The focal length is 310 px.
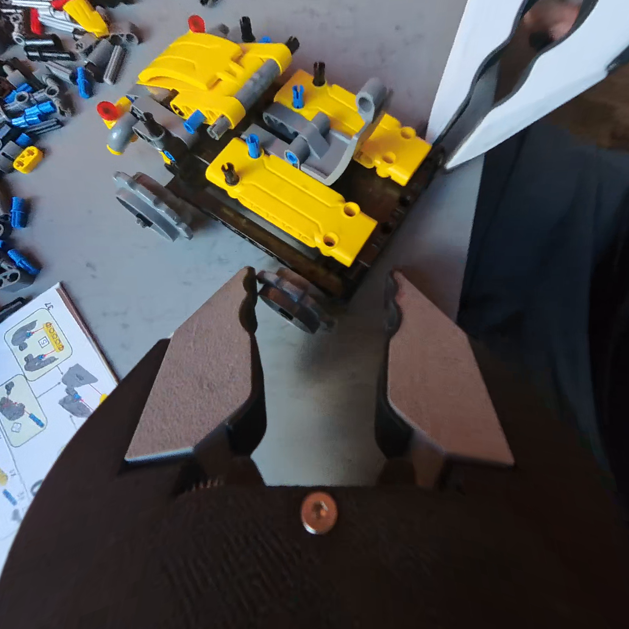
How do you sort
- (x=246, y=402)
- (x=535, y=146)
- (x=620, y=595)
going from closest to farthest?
(x=620, y=595)
(x=246, y=402)
(x=535, y=146)

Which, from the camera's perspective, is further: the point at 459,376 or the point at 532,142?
the point at 532,142

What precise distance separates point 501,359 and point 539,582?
244mm

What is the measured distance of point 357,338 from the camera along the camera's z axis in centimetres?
15.5

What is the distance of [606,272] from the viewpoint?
224 millimetres

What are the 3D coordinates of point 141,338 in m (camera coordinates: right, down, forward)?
(-0.087, 0.012, 0.159)

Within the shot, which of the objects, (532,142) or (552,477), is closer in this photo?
(552,477)

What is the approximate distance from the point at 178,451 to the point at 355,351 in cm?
10.2

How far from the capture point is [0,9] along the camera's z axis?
17.9cm

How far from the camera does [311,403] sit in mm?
152

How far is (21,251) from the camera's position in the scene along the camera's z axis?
166 mm

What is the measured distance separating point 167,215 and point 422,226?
12.6cm

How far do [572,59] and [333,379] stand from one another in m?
0.167

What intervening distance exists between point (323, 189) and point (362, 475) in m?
0.131

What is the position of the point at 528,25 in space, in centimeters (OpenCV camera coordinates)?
(12.1, -16.4, 16.1)

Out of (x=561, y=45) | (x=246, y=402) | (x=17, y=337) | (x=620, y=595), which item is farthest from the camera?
(x=17, y=337)

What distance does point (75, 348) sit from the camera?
0.517 ft

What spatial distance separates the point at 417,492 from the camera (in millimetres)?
53

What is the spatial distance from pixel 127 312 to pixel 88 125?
11.4 cm

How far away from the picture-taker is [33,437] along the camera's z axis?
153 millimetres

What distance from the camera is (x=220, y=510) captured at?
0.052m

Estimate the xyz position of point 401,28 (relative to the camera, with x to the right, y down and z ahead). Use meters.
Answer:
(0.054, -0.174, 0.174)

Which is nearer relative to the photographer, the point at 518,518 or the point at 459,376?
the point at 518,518
